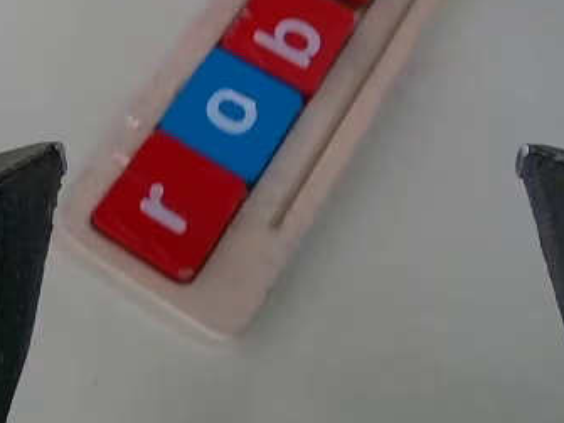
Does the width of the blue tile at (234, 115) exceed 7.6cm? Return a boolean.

False

